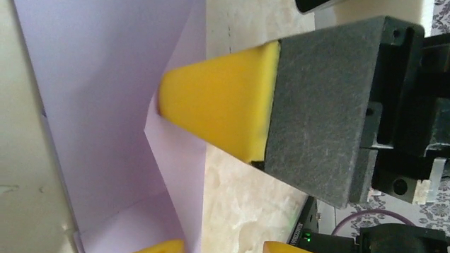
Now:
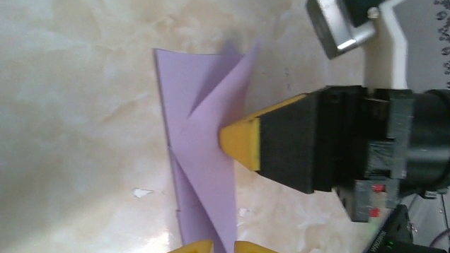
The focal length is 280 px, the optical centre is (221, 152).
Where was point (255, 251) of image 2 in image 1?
on the gripper
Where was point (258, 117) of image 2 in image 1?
moved
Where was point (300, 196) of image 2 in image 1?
[237, 189]
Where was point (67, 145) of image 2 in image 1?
out of view
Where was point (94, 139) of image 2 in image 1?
out of view
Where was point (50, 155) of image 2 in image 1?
out of view
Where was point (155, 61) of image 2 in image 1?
out of view
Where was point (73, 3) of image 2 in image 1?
out of view
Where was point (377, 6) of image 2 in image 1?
moved
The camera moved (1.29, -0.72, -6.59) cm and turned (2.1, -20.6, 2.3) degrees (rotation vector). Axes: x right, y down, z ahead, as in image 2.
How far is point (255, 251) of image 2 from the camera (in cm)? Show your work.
In image 1: it moves with the camera, so can't triangulate
Estimated depth ≈ 8.2 cm
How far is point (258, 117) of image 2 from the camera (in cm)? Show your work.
In image 1: it moved, so can't triangulate
Estimated depth ≈ 16.4 cm
